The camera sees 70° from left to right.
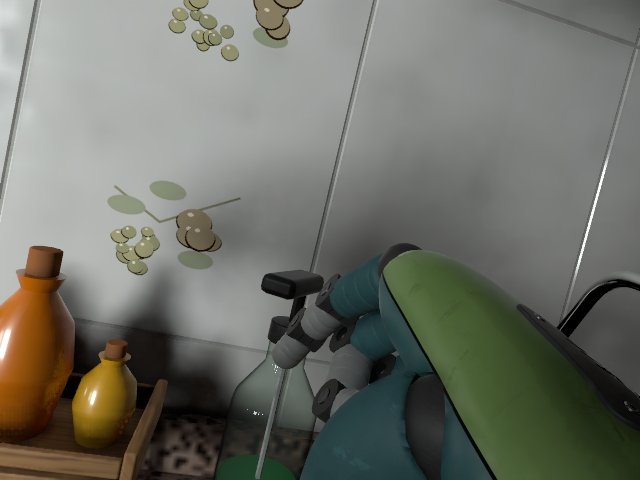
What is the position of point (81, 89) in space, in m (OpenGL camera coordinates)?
(-0.197, 0.125, -0.380)

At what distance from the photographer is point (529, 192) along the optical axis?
0.455m

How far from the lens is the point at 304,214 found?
0.421m

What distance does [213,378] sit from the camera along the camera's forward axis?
42.3 centimetres

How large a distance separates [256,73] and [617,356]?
47.0 cm

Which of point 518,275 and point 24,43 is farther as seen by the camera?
point 518,275

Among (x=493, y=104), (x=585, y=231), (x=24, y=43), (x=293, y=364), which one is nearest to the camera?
(x=293, y=364)

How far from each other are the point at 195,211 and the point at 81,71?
146 mm

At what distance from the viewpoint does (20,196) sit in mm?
380

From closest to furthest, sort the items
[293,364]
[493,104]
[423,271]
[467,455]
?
[467,455] → [423,271] → [293,364] → [493,104]

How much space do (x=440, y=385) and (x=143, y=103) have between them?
14.62 inches

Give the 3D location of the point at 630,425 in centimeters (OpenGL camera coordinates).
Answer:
(5.1, -3.0, -7.5)

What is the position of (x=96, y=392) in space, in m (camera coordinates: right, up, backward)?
(-0.148, -0.101, -0.304)

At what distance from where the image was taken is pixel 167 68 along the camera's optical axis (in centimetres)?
38.9

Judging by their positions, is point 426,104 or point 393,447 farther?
point 426,104

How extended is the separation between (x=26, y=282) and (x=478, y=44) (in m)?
0.420

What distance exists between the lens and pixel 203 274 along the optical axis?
41.1 cm

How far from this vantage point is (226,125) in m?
0.401

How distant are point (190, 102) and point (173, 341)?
0.694ft

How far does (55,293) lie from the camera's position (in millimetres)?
309

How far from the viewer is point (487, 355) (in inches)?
3.52

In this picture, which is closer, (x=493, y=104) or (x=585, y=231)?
(x=493, y=104)

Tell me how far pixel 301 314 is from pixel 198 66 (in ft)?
0.926
